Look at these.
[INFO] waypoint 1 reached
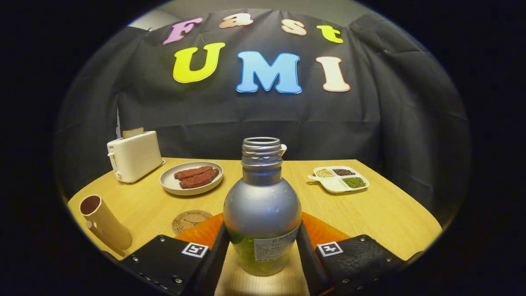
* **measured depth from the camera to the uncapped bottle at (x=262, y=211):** 85 mm
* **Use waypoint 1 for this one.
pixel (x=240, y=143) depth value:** 692 mm
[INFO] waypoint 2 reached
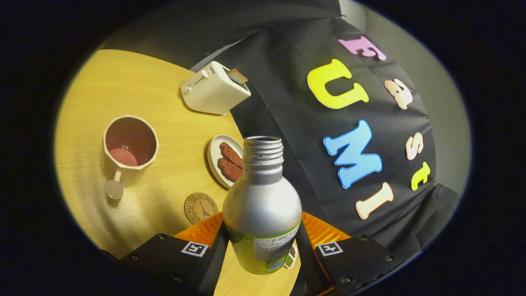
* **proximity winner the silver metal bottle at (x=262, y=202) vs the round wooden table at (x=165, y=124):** the silver metal bottle
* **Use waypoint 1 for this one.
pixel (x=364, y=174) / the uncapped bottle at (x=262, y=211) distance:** 487 mm
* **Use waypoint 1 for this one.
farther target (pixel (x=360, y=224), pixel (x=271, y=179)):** pixel (x=360, y=224)
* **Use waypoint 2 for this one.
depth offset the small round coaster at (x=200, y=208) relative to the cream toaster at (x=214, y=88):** -116 mm
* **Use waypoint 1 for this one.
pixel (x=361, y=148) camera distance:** 650 mm
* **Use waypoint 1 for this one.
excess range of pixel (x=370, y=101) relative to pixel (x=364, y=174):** 196 mm
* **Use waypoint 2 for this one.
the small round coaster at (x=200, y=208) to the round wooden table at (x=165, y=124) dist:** 256 mm
